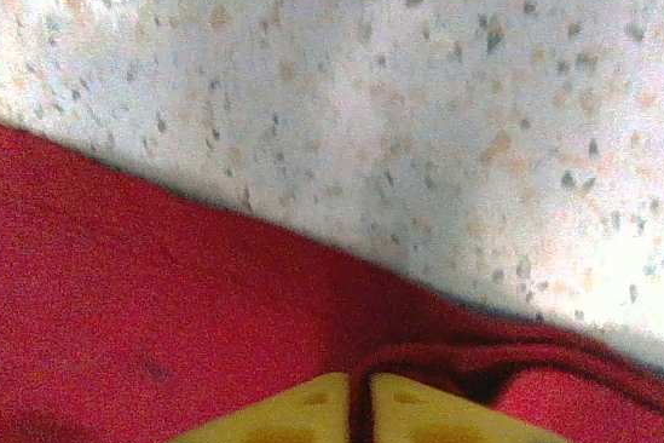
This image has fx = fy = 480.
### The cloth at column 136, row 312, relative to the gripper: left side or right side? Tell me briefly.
My answer: left.

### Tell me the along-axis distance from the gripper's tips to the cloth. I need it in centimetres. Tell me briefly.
Still 3.4 centimetres.

